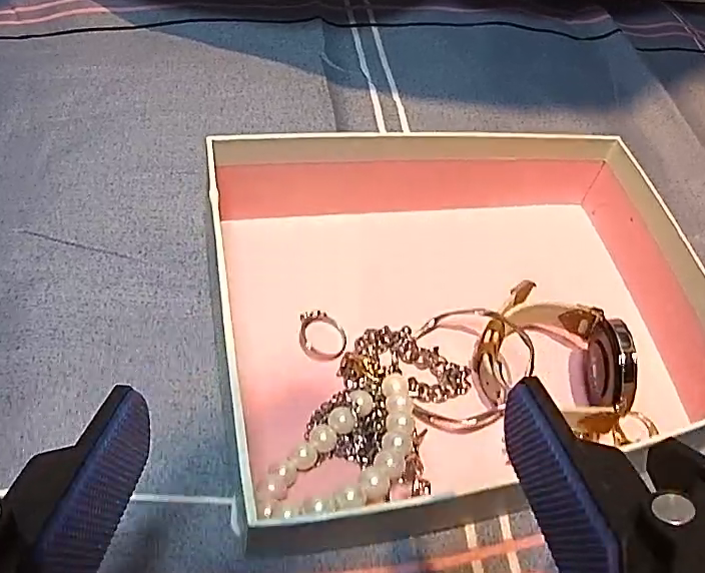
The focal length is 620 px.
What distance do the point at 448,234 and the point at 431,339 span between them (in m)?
0.058

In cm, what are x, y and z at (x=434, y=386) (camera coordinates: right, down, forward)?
(3.1, 3.9, 23.5)

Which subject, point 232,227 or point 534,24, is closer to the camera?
point 232,227

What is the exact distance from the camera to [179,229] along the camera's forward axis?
0.851 feet

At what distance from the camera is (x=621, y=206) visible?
0.283 meters

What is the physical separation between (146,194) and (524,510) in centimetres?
20.7

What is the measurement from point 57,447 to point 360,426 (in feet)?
0.353

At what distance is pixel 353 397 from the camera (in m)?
0.226

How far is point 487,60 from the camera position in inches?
14.42

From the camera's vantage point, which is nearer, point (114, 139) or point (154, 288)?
point (154, 288)

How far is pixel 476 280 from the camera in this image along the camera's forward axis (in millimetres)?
271

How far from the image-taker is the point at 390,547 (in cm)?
19.6

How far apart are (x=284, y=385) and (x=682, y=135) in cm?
29.2

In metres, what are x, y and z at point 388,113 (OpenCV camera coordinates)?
(0.020, -0.094, 0.329)

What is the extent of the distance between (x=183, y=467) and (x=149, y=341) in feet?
0.173

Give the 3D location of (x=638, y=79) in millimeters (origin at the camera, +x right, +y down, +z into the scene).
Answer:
(199, -138, 375)

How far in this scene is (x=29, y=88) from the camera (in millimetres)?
300

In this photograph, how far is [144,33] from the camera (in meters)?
0.338

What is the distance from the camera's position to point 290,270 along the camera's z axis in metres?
0.257

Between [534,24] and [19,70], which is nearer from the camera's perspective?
[19,70]

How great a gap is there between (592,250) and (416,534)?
17.1 centimetres

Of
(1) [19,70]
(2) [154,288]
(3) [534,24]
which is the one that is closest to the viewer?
(2) [154,288]

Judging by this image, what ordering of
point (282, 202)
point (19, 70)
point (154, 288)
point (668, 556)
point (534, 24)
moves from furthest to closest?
point (534, 24) > point (19, 70) > point (282, 202) > point (154, 288) > point (668, 556)
